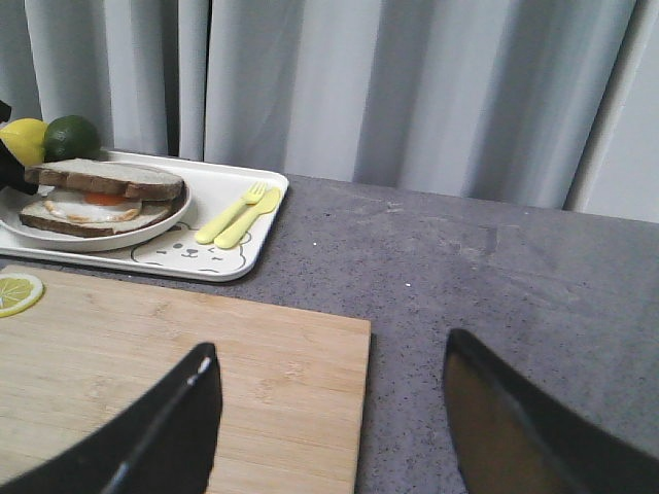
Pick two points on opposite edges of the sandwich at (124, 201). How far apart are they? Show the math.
Physical size ≈ 13.6 cm
Opposite edges: (46, 194), (176, 207)
Apparent size = √((176 - 46)² + (207 - 194)²) = 131 px
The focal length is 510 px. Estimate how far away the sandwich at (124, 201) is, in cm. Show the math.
Distance = focal length · physical size / apparent size = 510 · 13.6 / 131 = 52.9 cm
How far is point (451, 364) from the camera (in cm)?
10.6
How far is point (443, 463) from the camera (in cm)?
33.4
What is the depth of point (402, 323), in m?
0.458
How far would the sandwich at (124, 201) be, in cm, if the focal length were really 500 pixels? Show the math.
Distance = focal length · physical size / apparent size = 500 · 13.6 / 131 = 51.9 cm
